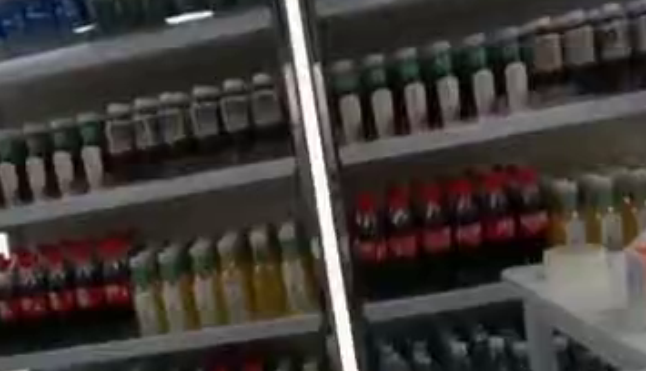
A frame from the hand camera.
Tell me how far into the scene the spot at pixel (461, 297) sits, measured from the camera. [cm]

approximately 136.6cm

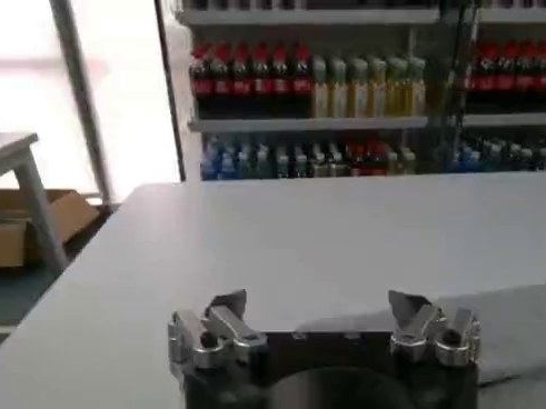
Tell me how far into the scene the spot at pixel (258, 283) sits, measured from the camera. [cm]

approximately 38.8cm

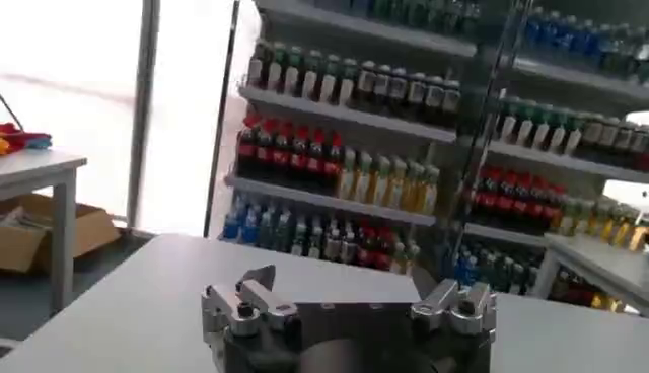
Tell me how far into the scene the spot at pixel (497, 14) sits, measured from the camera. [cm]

approximately 124.8cm

